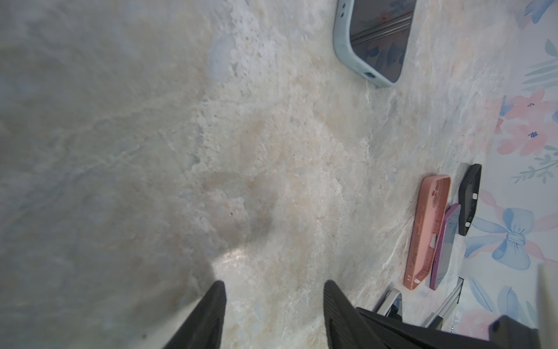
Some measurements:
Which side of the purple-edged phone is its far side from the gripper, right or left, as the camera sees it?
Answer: Right
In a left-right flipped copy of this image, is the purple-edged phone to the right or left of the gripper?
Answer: Left
